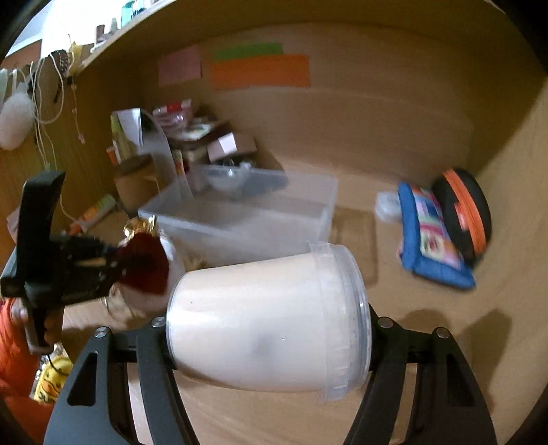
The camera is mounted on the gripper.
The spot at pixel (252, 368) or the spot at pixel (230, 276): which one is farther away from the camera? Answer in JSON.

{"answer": "spot at pixel (230, 276)"}

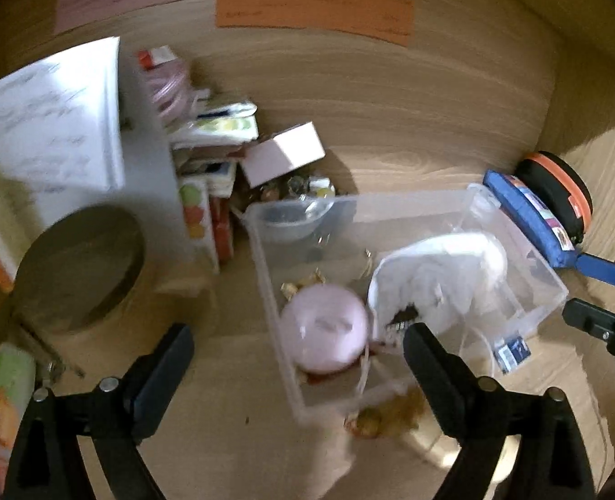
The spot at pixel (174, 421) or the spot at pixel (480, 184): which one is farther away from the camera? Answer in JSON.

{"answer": "spot at pixel (480, 184)"}

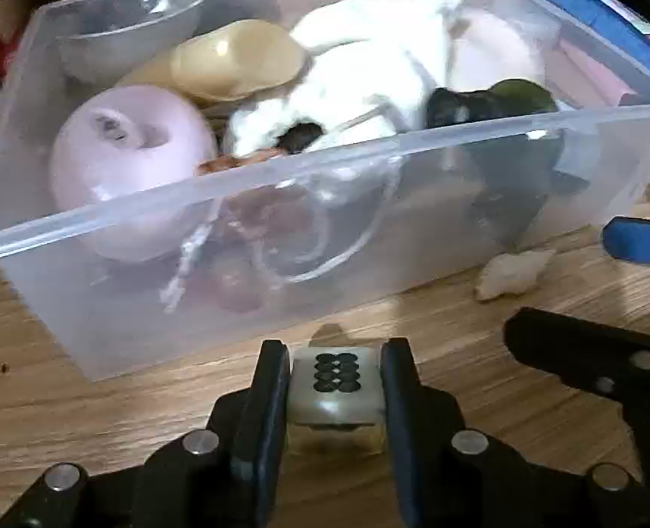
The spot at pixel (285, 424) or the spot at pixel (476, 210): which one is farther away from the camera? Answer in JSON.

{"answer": "spot at pixel (476, 210)"}

